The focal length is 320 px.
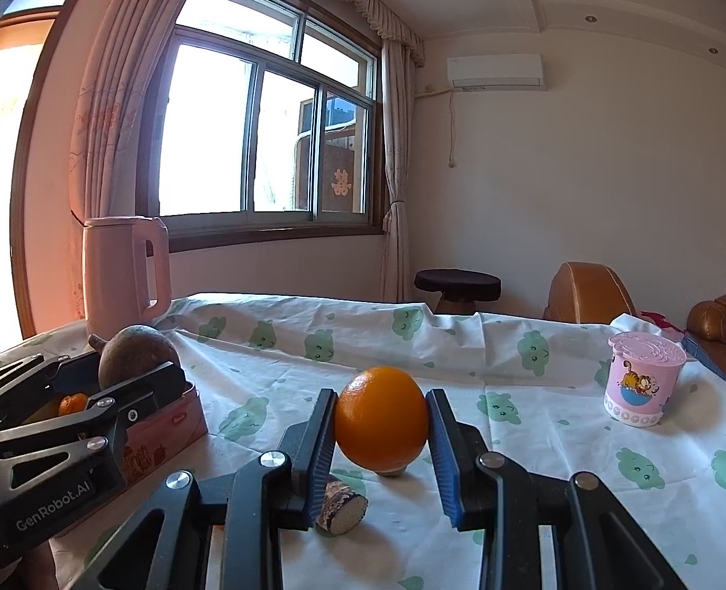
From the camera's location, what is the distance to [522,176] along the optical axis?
2.086 meters

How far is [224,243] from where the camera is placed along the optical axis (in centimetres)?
136.5

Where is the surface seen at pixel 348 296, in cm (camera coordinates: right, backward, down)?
(-10.2, -219.9, 0.7)

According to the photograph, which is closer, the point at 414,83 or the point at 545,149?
the point at 545,149

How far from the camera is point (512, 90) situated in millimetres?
1967

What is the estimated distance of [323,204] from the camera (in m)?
2.056

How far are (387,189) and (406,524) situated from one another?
241.3 centimetres

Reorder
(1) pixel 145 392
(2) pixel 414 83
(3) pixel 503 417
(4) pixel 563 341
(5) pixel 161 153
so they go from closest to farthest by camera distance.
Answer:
(1) pixel 145 392, (3) pixel 503 417, (4) pixel 563 341, (5) pixel 161 153, (2) pixel 414 83

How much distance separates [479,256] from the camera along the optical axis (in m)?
2.375

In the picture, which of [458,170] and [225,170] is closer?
[225,170]

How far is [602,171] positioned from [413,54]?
180.7cm

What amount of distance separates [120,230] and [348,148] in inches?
81.84

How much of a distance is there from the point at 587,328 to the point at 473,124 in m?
2.380

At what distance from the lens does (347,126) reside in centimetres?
214.7

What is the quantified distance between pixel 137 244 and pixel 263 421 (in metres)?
0.370

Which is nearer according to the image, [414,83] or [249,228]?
[249,228]

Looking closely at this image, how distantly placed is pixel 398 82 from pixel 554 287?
1877 mm

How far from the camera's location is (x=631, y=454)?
0.195 metres

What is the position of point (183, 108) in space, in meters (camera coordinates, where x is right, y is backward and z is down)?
(-0.819, -1.112, -0.855)

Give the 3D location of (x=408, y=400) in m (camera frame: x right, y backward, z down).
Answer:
(0.015, -0.104, 0.036)

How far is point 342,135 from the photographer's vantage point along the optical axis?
6.943 feet

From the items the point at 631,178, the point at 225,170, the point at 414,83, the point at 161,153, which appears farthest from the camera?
the point at 414,83

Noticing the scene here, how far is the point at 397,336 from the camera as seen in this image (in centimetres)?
42.1
